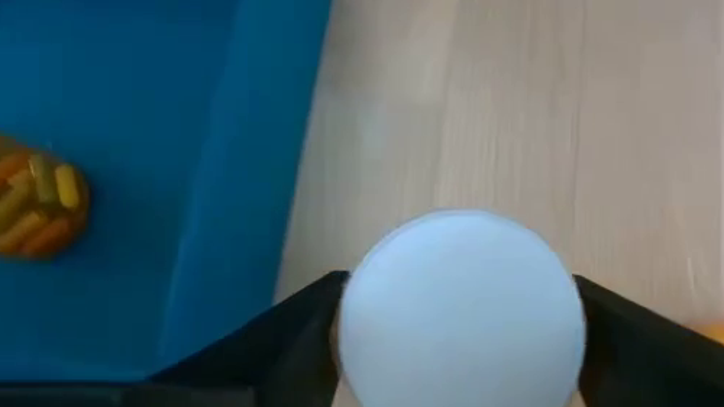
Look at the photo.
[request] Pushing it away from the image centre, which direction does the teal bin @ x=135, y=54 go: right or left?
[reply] left
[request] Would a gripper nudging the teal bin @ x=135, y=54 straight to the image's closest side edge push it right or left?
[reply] left
